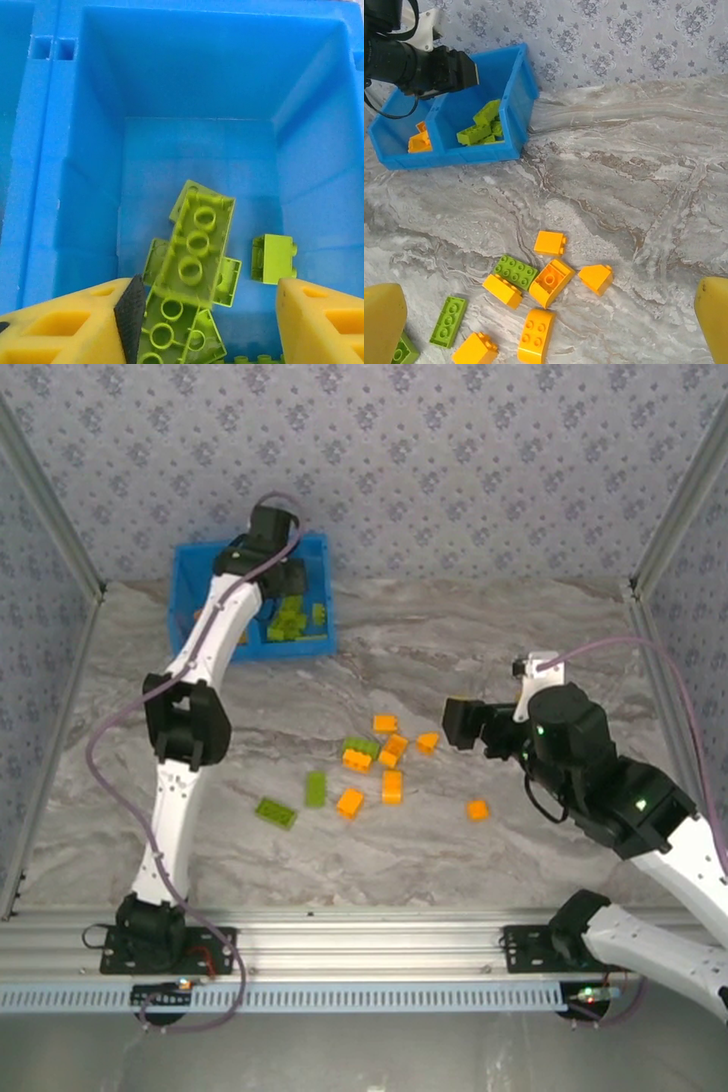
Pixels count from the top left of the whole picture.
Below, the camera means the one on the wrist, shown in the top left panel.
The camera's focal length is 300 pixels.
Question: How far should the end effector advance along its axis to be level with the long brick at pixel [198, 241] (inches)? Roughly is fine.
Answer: 3 in

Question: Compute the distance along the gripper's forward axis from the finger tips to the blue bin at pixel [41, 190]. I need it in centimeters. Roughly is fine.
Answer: 3 cm

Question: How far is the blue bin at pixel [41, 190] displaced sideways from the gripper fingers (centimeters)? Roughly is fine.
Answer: Left by 7 cm

